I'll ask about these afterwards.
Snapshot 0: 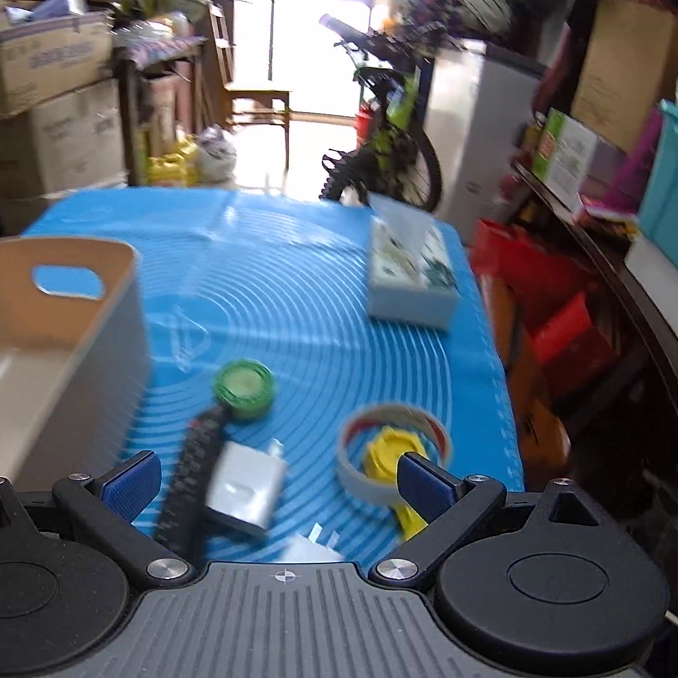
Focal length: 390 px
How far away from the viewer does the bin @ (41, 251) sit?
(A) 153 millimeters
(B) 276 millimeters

(B)

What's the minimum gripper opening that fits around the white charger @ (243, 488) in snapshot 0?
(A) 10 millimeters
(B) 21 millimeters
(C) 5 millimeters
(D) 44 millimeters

(D)

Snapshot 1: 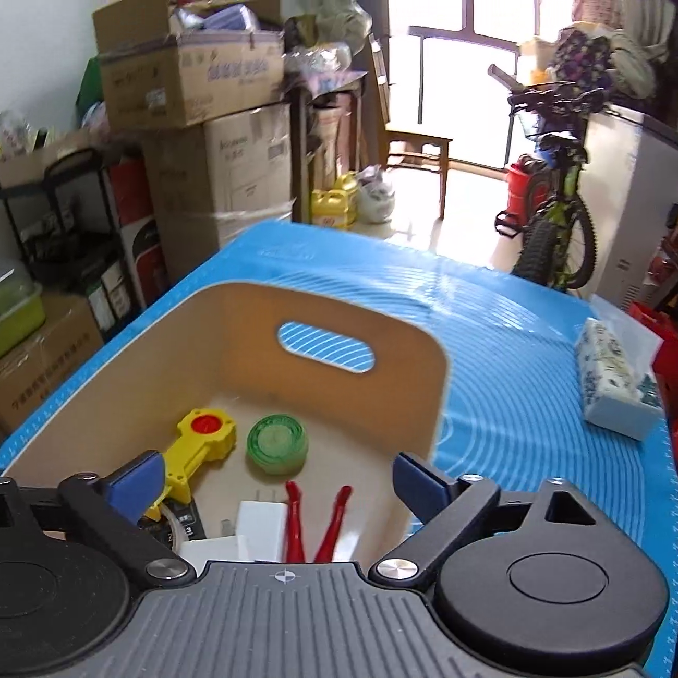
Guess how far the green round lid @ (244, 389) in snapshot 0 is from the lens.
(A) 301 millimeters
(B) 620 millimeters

(A)

